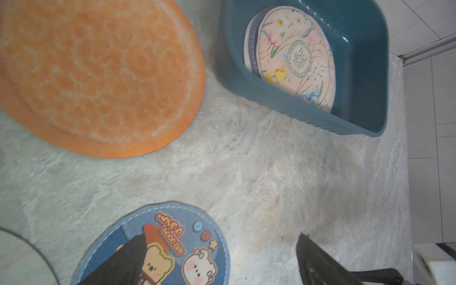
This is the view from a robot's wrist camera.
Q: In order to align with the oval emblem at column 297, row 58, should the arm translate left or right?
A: Right.
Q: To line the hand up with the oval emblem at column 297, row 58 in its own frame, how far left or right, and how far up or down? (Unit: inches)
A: 5.3 inches right, then 3.6 inches up.
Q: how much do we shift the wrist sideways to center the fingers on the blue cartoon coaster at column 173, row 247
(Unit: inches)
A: 2.5 inches left.
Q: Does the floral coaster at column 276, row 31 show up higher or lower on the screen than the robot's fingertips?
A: Higher.
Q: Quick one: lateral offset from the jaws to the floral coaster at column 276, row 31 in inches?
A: 3.5 inches right.
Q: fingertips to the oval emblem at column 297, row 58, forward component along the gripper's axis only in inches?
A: 10.2 inches.
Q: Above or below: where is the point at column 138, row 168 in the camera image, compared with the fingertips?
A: Above.
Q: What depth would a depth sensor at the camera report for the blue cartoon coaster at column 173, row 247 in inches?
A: 7.8 inches.
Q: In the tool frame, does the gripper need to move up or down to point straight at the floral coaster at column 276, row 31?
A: Up.
